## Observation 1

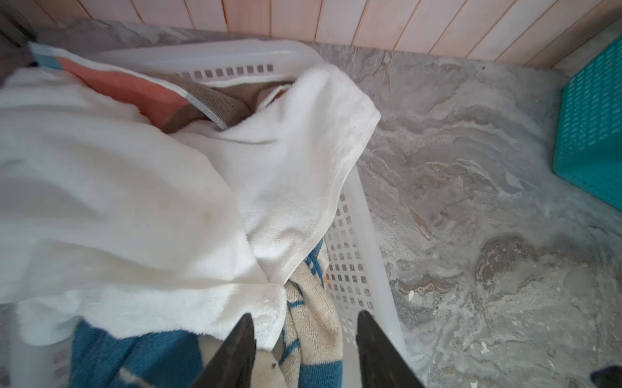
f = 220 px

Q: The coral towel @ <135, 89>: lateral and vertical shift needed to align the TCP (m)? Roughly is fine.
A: left 0.15 meters and up 0.08 meters
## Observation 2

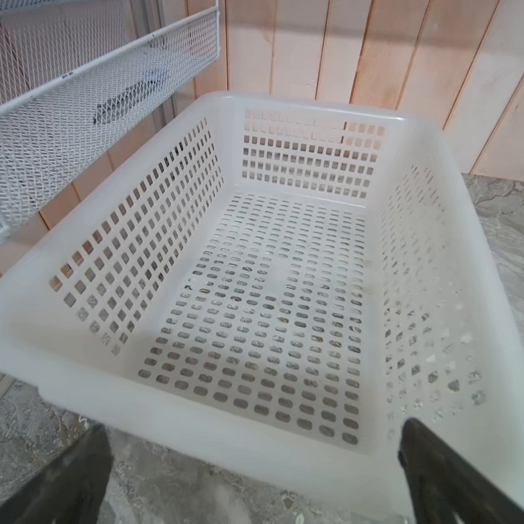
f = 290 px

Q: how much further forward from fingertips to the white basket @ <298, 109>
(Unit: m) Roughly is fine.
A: 0.32 meters
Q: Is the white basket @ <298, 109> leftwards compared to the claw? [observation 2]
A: no
